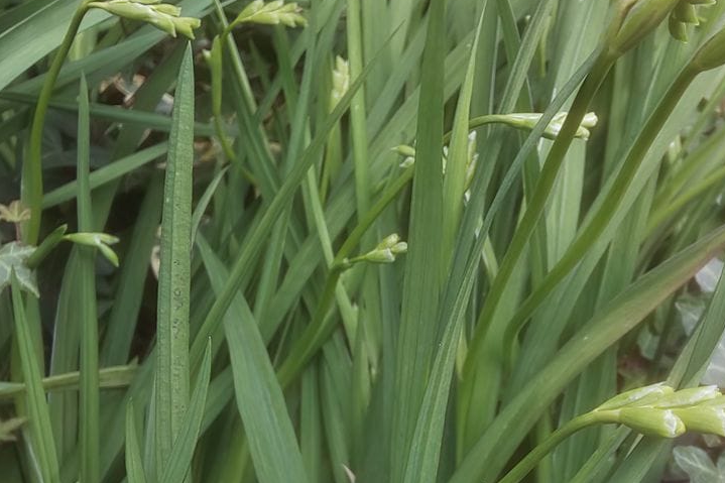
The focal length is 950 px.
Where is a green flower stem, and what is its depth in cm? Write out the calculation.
Location: (535, 207)
Edge pixels: (463, 406), (605, 47)
Size in the image = √((605 − 463)² + (406 − 47)²) = 386 px
True size ≈ 12.6 cm
Depth = focal length × true size ÷ size in the image = 950 × 12.6 ÷ 386 = 31.0 cm
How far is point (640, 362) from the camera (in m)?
0.485
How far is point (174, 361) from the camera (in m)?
0.301
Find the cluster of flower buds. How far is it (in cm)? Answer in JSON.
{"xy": [686, 411], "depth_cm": 28.2}
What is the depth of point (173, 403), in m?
0.303
